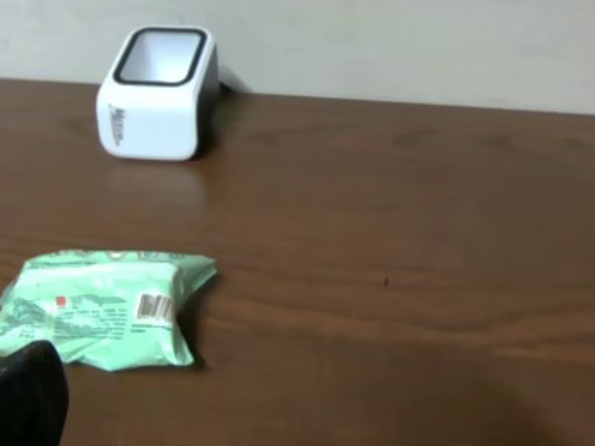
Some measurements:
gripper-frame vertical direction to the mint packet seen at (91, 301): down
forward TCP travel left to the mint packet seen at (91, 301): 17 centimeters
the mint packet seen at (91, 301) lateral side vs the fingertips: left
